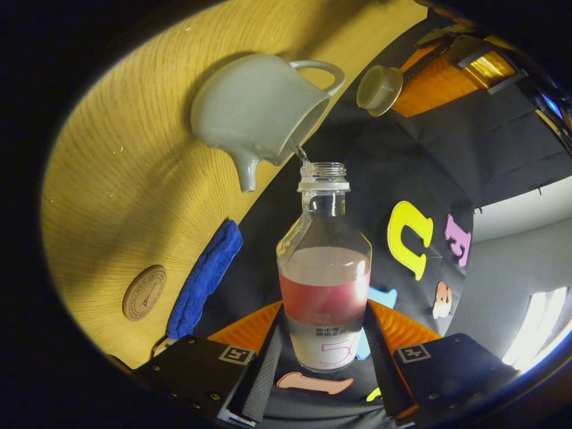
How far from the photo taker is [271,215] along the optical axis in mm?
568

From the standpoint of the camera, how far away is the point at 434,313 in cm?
57.3

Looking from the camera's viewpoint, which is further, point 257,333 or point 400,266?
point 400,266

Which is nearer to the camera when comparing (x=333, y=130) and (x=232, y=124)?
(x=232, y=124)

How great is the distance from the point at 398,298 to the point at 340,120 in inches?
32.72

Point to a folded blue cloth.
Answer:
(203,280)

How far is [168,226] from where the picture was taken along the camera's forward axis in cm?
15.1

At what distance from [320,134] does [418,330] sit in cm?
74.9

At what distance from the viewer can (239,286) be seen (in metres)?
0.479

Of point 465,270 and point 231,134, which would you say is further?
point 465,270

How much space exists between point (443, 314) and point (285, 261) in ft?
3.561

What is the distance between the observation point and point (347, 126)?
0.667m

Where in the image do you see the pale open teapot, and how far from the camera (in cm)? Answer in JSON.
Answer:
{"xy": [257, 113], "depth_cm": 7.7}

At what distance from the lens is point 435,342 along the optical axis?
4.5 cm

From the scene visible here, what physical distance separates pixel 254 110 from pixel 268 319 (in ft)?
0.429

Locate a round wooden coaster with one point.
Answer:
[145, 292]

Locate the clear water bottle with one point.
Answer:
(324,280)

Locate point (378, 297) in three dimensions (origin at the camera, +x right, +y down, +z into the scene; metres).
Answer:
(0.297, 0.318, 0.525)

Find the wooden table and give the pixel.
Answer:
(120, 179)

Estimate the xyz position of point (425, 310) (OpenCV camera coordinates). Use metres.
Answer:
(0.592, 0.494, 0.563)

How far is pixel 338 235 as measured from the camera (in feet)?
0.293

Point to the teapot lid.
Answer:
[379,89]

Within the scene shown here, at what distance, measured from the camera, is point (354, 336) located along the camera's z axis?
0.093 m
